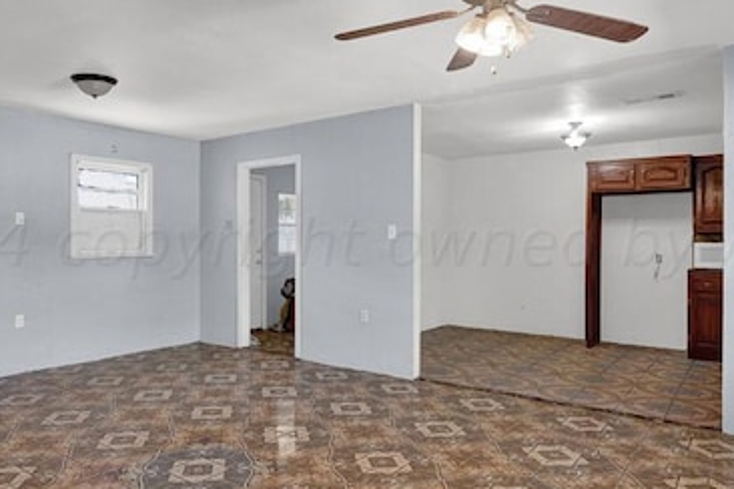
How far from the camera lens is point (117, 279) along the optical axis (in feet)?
20.1

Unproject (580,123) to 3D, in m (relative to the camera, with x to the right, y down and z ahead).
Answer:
(2.19, -1.26, 6.15)

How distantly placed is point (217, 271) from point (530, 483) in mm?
4706

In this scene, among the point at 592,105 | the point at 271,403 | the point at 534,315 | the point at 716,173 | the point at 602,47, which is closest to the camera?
the point at 602,47

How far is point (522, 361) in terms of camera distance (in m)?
6.20

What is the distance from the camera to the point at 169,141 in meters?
6.68

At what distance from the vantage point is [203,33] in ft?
11.1

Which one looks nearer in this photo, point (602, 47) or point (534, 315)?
point (602, 47)

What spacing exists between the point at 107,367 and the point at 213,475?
308 cm

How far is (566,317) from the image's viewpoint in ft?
25.3

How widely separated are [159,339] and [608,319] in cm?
556

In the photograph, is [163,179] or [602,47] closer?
[602,47]

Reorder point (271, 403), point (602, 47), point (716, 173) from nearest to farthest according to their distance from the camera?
point (602, 47), point (271, 403), point (716, 173)

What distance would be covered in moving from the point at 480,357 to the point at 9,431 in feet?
14.7

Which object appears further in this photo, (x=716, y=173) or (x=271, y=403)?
(x=716, y=173)

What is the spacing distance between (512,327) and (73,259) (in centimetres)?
568

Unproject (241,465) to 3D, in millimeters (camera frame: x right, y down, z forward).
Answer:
(-711, 1241, 3189)

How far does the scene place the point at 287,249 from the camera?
8.59m

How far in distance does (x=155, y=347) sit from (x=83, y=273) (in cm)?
122

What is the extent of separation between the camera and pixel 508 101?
519 centimetres

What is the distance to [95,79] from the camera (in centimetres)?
406

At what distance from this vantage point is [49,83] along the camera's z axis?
437 centimetres

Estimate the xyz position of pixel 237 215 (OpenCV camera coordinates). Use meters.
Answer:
(-1.52, -0.34, 6.63)
